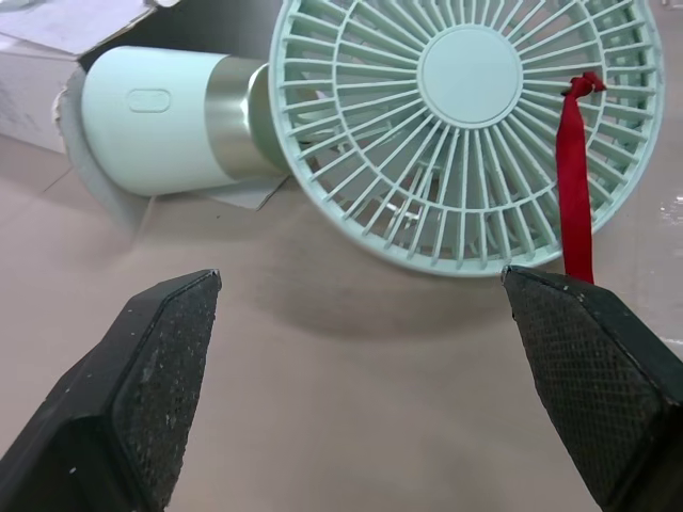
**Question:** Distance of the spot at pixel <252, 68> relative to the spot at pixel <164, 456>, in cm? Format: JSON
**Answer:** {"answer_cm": 17.5}

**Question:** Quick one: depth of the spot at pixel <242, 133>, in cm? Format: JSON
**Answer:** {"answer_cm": 19.1}

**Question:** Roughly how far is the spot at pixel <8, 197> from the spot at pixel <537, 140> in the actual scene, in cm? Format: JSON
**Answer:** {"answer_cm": 34.6}

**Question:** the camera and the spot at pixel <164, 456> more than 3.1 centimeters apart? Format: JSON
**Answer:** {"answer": true}

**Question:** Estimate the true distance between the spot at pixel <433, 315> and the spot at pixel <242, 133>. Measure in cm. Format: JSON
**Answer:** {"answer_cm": 11.7}

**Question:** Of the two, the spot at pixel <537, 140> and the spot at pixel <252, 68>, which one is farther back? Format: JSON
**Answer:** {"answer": "spot at pixel <252, 68>"}

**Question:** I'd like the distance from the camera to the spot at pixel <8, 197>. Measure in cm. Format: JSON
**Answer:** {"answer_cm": 30.0}

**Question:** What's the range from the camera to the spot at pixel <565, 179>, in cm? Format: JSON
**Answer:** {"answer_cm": 15.0}

